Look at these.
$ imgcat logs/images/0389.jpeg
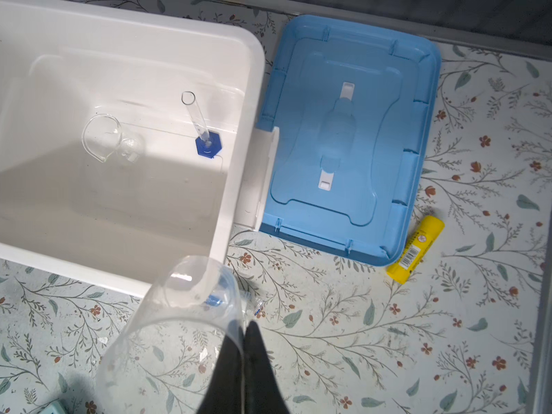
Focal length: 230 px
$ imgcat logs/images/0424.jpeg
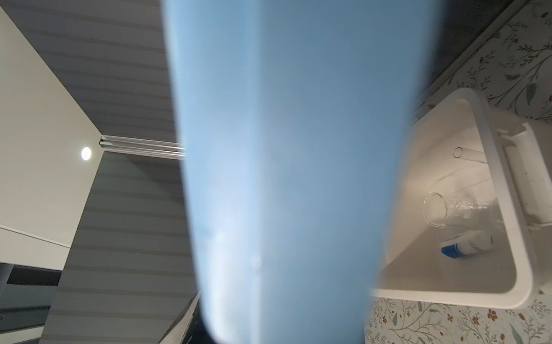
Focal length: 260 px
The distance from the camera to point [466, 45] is 55.6 centimetres.
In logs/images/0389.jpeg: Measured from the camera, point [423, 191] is 38.1 centimetres away.
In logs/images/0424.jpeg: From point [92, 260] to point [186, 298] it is 30.3 centimetres.
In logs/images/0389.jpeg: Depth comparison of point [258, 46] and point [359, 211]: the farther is point [359, 211].
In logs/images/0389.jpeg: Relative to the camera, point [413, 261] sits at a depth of 34.6 centimetres.
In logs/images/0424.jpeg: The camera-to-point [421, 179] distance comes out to 55.0 centimetres.
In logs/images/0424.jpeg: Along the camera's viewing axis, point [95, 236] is 81.2 centimetres out.
